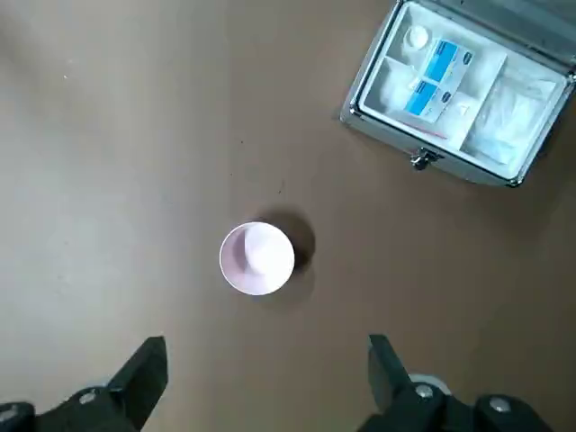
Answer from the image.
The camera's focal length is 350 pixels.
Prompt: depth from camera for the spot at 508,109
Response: 45.9 cm

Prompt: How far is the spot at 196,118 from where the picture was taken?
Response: 56.0 cm

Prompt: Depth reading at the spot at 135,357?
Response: 12.2 cm

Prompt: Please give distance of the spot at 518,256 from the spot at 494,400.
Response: 60.3 cm

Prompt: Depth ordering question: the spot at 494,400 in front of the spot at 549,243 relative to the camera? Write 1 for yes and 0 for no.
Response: 1

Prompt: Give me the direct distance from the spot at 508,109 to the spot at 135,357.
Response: 52.0 cm

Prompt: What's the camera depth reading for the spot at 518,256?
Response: 59.0 cm

